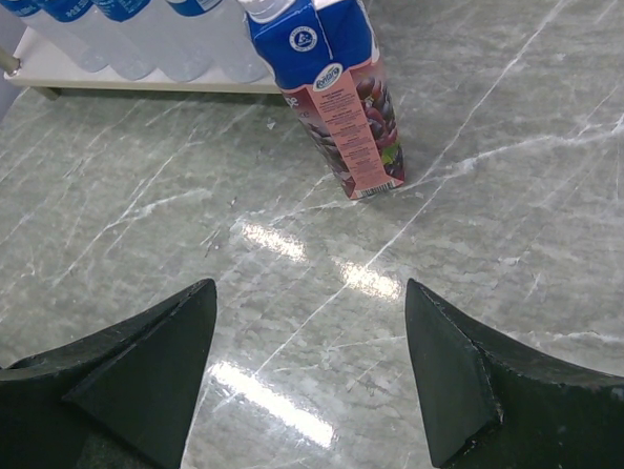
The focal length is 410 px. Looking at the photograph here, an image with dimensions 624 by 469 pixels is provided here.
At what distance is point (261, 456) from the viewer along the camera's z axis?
0.386 metres

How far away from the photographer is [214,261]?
1.543ft

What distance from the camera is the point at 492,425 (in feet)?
0.229

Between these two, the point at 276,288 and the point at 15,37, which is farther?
the point at 15,37

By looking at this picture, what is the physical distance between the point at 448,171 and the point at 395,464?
10.76 inches

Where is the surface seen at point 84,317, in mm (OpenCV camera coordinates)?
(-280, 102, 512)

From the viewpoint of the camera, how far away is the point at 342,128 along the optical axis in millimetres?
313

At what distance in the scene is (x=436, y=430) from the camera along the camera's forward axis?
0.341ft

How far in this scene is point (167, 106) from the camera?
0.576 meters

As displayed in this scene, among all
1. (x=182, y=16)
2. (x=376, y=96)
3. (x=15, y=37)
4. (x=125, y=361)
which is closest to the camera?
(x=125, y=361)

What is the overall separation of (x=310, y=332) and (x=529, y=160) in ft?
0.879

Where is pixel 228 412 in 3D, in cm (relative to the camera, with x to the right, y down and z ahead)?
(-8.3, 17.7, 41.0)

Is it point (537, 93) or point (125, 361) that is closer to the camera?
point (125, 361)

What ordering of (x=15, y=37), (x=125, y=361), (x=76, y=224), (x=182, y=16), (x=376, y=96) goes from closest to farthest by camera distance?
(x=125, y=361) → (x=376, y=96) → (x=182, y=16) → (x=76, y=224) → (x=15, y=37)

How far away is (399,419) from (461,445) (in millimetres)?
299

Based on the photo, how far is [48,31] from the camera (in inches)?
19.15

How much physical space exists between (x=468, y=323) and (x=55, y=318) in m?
0.568

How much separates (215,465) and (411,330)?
34.9 centimetres

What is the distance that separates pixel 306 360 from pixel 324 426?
6.1 centimetres

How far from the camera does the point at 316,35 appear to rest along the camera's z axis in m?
0.238

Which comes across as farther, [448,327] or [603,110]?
[603,110]

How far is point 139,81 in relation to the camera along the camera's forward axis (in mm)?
515

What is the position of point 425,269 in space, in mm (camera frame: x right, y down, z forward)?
(108, 33, 387)
